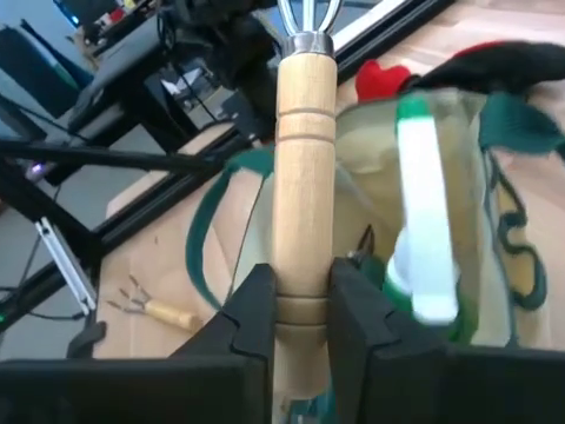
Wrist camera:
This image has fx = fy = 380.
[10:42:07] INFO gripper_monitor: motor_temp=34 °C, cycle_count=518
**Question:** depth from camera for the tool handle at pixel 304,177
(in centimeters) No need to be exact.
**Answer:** About 10 cm

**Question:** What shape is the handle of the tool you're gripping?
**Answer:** It is a long, rounded cylinder with grooves around it.

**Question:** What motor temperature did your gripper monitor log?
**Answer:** The logged motor temperature was 34 °C.

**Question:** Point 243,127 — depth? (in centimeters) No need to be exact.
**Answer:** About 58 cm

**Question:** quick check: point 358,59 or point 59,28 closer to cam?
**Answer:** Point 358,59

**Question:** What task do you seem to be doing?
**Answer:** I seem to be moving a wooden-handled hand tool at an open fabric bag, either packing it or taking it out.

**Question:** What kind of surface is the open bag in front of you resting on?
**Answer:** It is resting on a light, wood-coloured tabletop.

